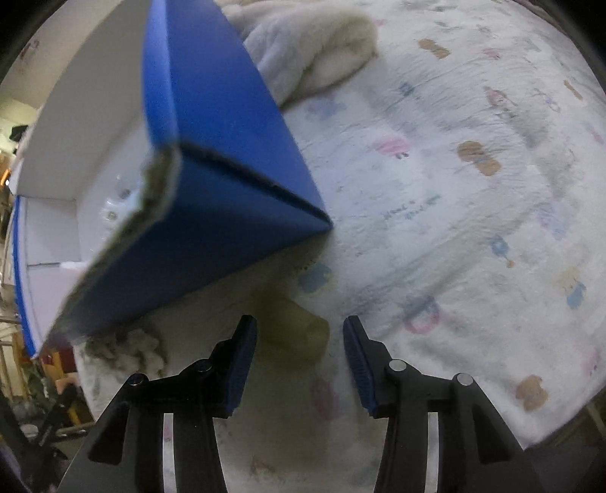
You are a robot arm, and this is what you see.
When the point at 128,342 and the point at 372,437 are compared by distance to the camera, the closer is the point at 372,437.
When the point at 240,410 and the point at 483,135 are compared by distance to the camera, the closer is the point at 483,135.
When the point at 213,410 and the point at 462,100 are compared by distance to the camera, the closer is the point at 213,410.
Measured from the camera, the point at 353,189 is 120 millimetres away.
